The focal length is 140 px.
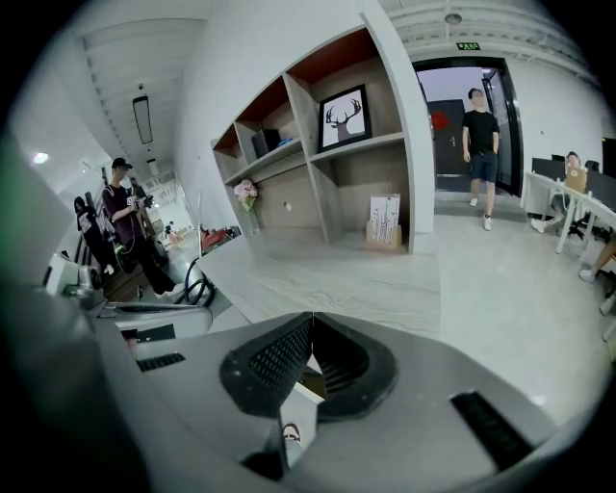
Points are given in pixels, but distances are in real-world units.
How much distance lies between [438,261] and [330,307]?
0.886 feet

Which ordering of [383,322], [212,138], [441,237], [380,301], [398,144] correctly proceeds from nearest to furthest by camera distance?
[383,322]
[380,301]
[398,144]
[441,237]
[212,138]

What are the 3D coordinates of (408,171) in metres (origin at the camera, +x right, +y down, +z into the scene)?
(0.198, -0.145, 0.252)

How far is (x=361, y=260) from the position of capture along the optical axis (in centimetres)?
36.5

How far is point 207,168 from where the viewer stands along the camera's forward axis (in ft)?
4.02

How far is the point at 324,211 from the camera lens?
0.45m

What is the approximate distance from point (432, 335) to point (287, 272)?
0.35 m

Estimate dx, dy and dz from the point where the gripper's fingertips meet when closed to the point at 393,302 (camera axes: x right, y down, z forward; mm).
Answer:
(150, 55, 122)

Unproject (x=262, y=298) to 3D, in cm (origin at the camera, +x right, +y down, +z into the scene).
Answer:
(-12.1, 13.4, 32.4)

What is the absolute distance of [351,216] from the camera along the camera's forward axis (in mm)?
527

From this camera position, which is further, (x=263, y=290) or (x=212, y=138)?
(x=212, y=138)

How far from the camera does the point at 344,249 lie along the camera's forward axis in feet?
1.41

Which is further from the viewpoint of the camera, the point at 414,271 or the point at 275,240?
the point at 275,240

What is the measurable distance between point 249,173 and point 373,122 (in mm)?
609

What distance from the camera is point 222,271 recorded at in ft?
1.64

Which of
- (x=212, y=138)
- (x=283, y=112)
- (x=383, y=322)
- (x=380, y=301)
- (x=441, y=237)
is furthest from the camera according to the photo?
(x=212, y=138)

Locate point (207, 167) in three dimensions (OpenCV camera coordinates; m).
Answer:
(-1.095, -0.778, 1.214)

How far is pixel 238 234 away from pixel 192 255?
1.83 metres

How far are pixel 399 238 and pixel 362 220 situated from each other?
172mm

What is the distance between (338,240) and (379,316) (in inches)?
12.23

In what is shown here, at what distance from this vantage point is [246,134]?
0.50 m

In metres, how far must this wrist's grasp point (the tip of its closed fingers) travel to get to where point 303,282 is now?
0.24

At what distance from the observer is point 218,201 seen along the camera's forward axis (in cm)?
141.9

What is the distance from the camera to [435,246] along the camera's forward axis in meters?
0.32

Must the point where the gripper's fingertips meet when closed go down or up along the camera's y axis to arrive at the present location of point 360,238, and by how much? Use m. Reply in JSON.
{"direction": "up", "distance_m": 0.065}

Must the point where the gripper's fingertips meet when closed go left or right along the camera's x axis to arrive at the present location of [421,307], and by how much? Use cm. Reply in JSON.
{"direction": "right", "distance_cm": 18.9}
